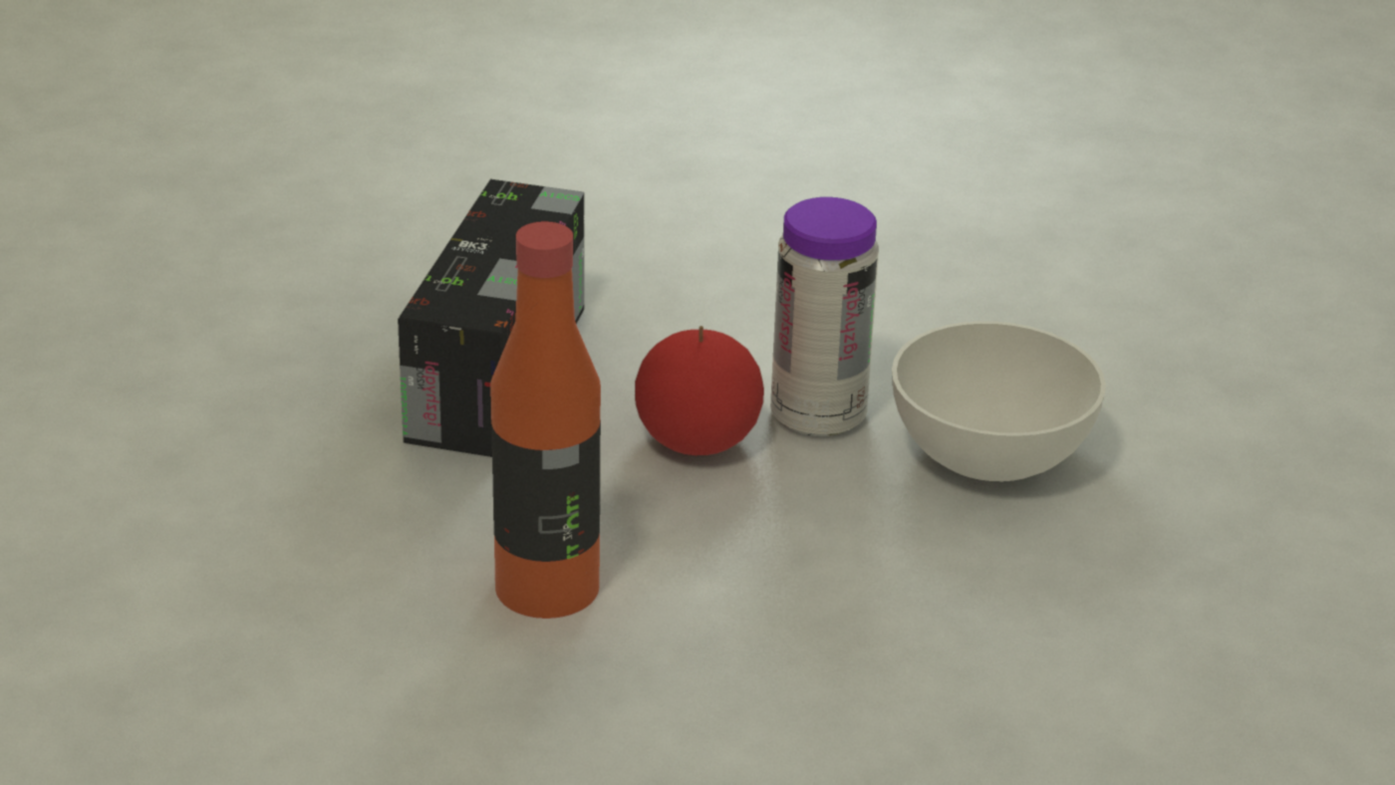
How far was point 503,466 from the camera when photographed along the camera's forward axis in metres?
1.400

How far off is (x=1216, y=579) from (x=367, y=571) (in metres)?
0.494

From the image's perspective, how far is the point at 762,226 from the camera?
6.013ft

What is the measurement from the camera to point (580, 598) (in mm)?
1447

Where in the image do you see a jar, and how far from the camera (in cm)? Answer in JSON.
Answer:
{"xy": [824, 316], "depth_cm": 155.3}

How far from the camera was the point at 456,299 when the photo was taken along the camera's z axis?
155.9 cm

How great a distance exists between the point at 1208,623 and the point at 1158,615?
28mm

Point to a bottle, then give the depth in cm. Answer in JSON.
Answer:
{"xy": [546, 440], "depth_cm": 137.9}

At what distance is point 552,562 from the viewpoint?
1.424 metres

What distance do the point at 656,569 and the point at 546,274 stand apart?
227 mm

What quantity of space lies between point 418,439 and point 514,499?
19.5 cm

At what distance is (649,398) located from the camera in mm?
1554

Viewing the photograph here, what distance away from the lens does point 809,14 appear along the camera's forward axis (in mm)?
2141

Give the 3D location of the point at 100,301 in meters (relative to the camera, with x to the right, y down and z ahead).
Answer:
(-0.402, -0.061, 1.723)

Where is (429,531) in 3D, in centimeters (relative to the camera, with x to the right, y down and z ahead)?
(-15.8, 8.2, 151.2)

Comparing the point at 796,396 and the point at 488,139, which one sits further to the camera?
the point at 488,139

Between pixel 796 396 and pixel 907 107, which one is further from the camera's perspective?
pixel 907 107

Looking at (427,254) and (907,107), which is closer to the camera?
(427,254)

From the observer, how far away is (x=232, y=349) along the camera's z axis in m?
1.676
